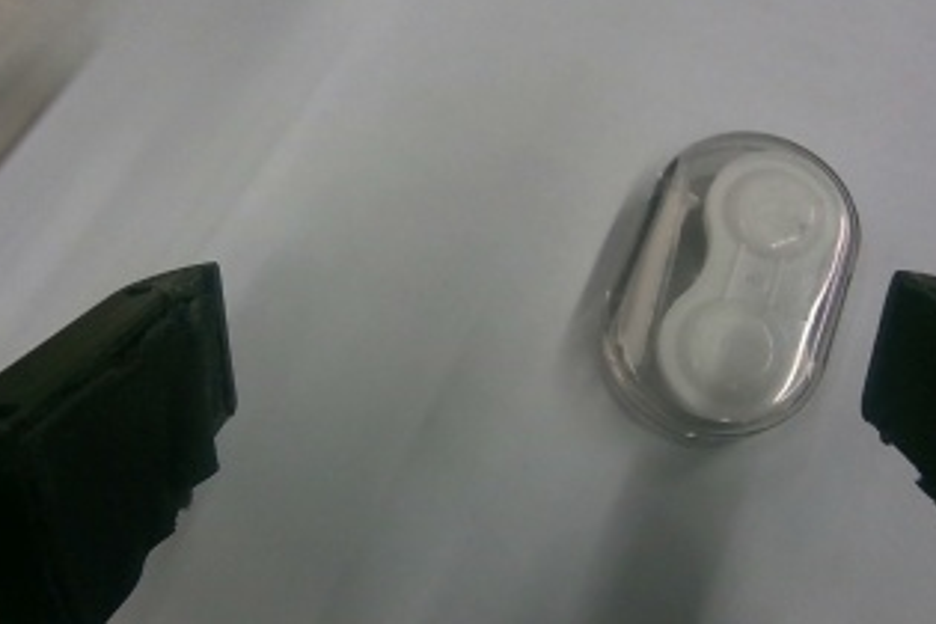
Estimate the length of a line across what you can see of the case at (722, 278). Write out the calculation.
True size ~ 6.4 cm
Opposite edges: (677, 437), (764, 134)
Size in pixels = sqrt((764 - 677)**2 + (437 - 134)**2) = 315 px
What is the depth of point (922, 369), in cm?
7.8
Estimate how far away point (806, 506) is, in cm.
12.2
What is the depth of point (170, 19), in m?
0.176
